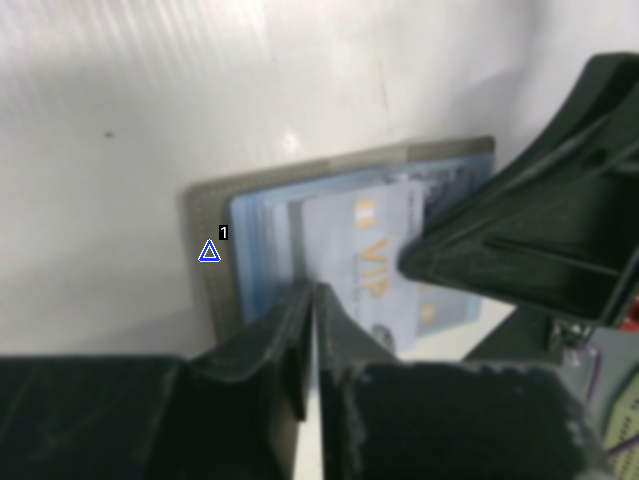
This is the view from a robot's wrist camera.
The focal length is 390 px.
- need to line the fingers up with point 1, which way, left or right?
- Left
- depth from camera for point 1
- 13.8 centimetres
